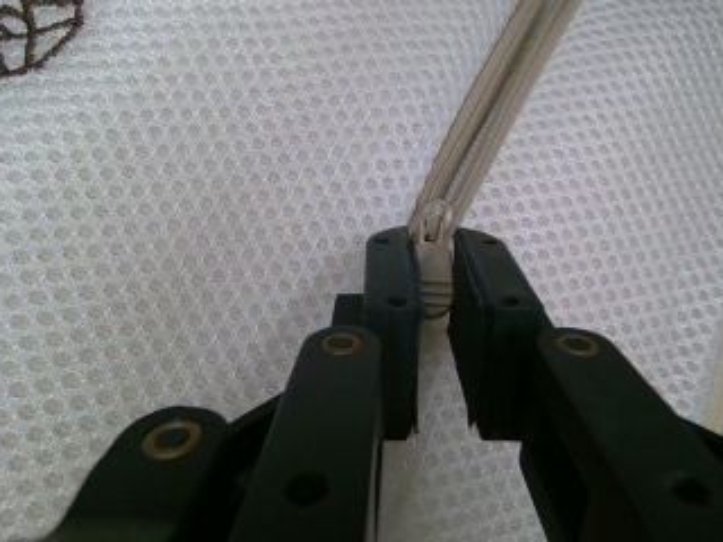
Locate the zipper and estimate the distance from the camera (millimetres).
(507, 91), 132 millimetres
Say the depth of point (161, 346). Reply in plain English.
111 millimetres from the camera.
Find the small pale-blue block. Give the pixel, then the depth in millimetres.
I can't answer that: there isn't a small pale-blue block in the photo.
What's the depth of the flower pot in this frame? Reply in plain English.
I can't answer that: there isn't a flower pot in the photo.
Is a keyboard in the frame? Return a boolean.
false
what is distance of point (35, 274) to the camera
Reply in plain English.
Somewhere near 112 millimetres.
